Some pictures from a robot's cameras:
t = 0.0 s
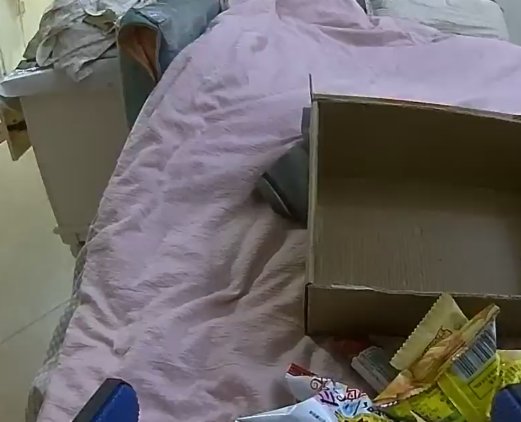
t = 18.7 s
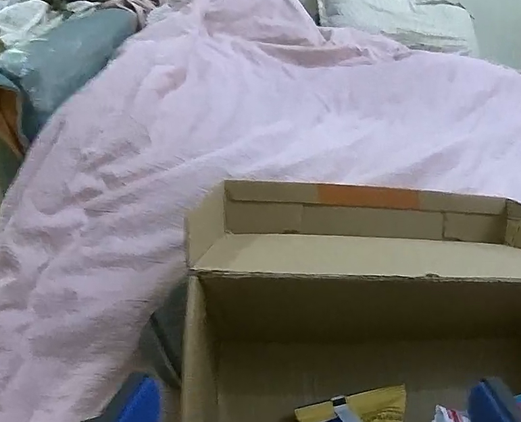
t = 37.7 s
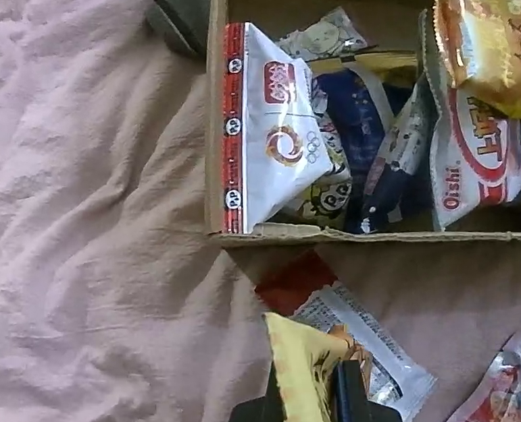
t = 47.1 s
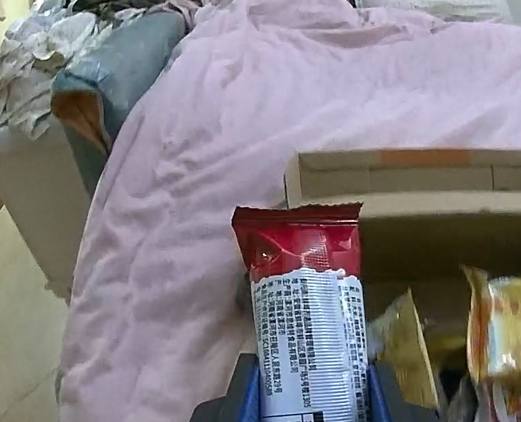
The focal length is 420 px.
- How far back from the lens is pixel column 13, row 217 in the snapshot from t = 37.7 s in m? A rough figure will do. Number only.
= 0.23
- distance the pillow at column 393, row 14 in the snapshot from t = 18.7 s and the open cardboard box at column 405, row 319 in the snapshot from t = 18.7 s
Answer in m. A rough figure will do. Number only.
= 1.38
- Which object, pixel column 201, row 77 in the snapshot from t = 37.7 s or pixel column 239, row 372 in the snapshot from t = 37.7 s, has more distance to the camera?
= pixel column 201, row 77 in the snapshot from t = 37.7 s
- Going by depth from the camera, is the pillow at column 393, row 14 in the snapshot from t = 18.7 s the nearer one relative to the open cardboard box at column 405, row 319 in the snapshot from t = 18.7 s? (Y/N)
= N
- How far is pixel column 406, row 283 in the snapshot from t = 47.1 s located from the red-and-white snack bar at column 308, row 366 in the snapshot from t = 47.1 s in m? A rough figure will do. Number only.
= 0.24
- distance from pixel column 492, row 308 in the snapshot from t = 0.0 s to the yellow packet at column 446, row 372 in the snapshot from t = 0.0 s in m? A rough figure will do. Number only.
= 0.04
